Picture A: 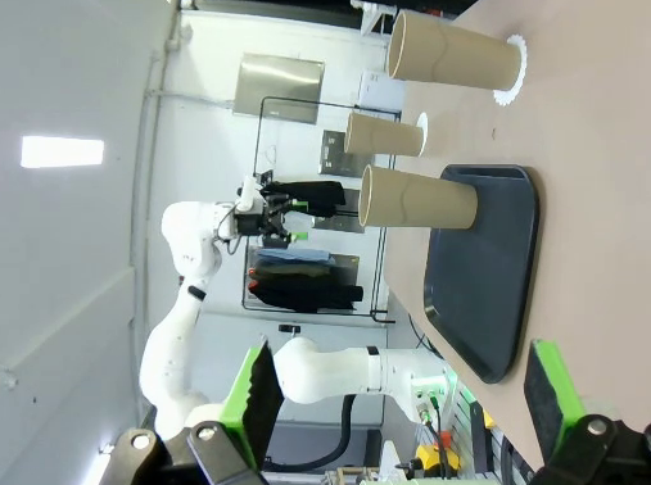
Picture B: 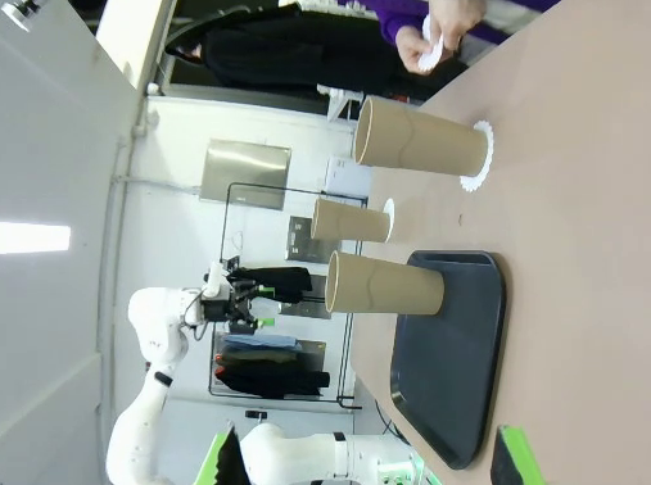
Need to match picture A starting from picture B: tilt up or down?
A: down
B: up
A
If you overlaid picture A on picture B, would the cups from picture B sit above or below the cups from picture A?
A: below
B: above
A
